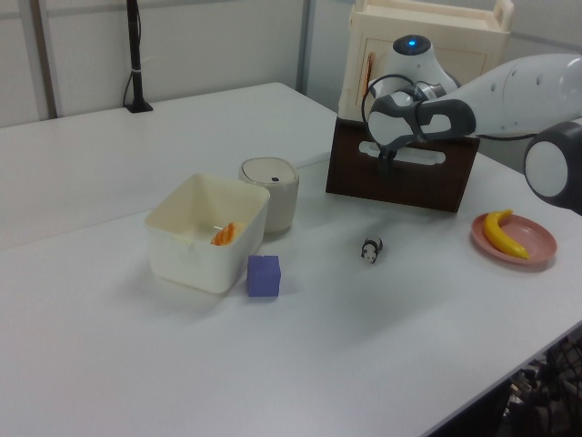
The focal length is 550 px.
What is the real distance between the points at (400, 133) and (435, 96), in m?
0.099
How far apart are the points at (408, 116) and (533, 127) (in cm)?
21.9
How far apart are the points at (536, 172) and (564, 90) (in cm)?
11.6
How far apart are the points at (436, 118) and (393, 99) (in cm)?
13.0
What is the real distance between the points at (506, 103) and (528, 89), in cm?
4.2
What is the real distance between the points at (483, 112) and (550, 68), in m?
0.119
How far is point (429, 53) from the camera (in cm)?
100.2
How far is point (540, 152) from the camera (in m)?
0.662
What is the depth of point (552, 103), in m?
0.707
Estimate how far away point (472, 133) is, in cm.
84.6
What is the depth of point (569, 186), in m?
0.639
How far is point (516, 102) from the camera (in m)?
0.754
